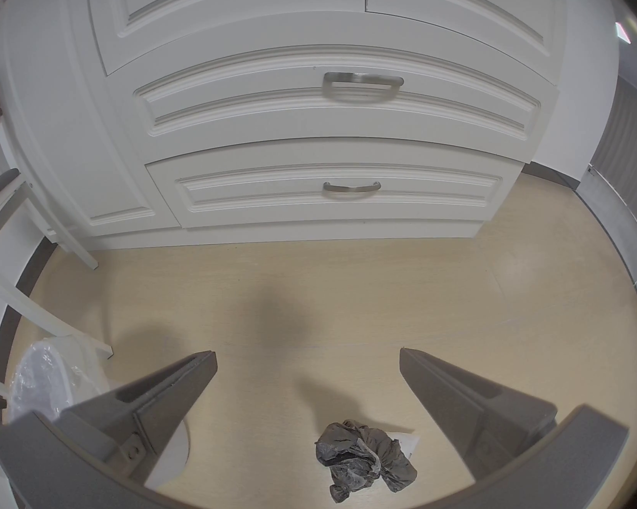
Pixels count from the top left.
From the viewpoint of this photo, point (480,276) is 435mm away.
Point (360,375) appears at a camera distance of 315mm.
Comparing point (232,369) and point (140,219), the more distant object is point (140,219).
